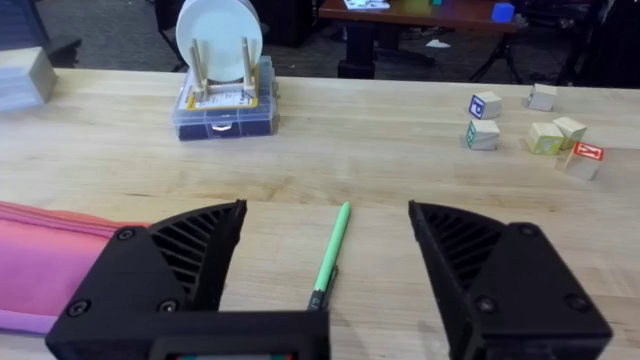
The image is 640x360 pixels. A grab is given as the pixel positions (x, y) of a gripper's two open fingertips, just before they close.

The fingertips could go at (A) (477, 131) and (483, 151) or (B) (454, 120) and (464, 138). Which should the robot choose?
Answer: A

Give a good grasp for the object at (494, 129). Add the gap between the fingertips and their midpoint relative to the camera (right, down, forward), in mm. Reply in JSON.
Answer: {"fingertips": [[464, 131], [475, 150]], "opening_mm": 43, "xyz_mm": [193, -46, 487]}

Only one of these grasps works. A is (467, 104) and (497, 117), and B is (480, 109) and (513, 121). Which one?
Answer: A

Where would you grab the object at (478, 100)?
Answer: [[466, 99], [503, 121]]

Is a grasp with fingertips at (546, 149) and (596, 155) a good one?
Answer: No

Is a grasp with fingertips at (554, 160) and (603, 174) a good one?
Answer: Yes

